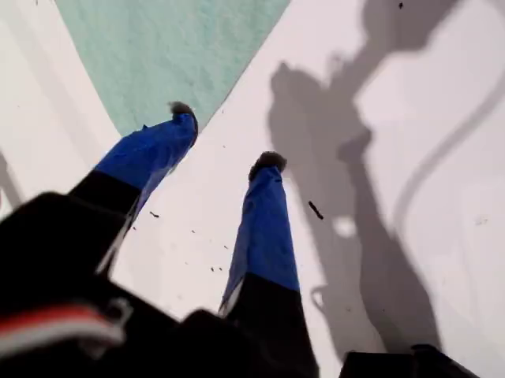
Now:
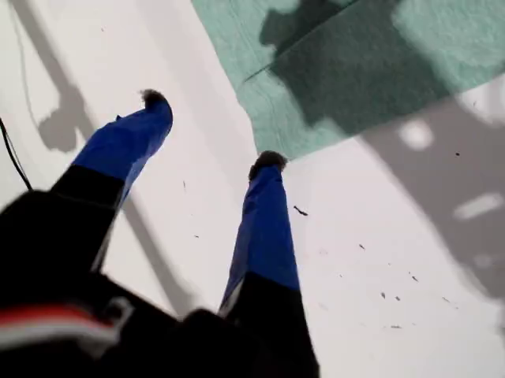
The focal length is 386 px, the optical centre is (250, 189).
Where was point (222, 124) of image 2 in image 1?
[90, 147]
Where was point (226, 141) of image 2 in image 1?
[94, 159]
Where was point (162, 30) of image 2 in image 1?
[49, 88]
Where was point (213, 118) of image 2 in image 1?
[84, 144]
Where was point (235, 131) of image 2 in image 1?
[100, 150]
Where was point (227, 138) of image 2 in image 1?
[95, 157]
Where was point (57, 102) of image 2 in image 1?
out of view
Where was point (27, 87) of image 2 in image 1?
out of view
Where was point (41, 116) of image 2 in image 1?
out of view
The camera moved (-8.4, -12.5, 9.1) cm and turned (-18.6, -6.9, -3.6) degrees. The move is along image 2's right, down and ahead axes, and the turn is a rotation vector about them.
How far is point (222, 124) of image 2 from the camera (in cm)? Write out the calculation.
In image 1: (90, 147)
Lens distortion: small
Without the rotation = (90, 147) rotated by (18.6, 6.9, 3.6) degrees = (137, 6)
Parallax in y = 6 - 124 = -118 px
Pixels from centre = 6 - 189 = -183 px
Depth = (focal length · move down - pixels from centre · move ahead) / parallax = (386 · (-12.5) - (-183) · 9.1) / (-118) = (-4825 - (-1665.3)) / (-118) = -3159.7 / (-118) = 26.8 cm
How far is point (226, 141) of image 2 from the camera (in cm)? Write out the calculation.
In image 1: (94, 159)
Lens distortion: small
Without the rotation = (94, 159) rotated by (18.6, 6.9, 3.6) degrees = (142, 20)
Parallax in y = 20 - 141 = -121 px
Pixels from centre = 20 - 189 = -169 px
Depth = (focal length · move down - pixels from centre · move ahead) / parallax = (386 · (-12.5) - (-169) · 9.1) / (-121) = (-4825 - (-1537.9)) / (-121) = -3287.1 / (-121) = 27.2 cm
